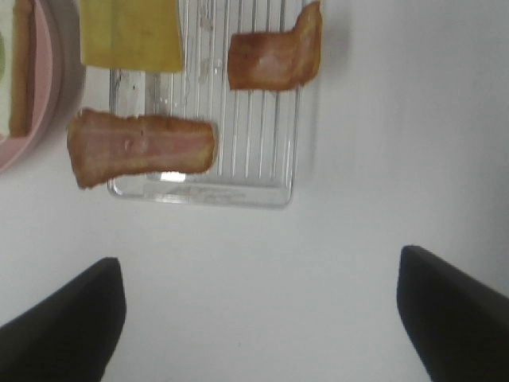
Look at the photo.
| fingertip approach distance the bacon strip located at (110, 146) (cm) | 15.7 |
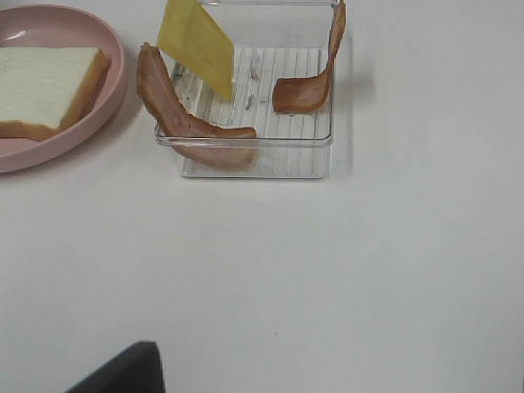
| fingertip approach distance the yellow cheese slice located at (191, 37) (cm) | 38.3 |
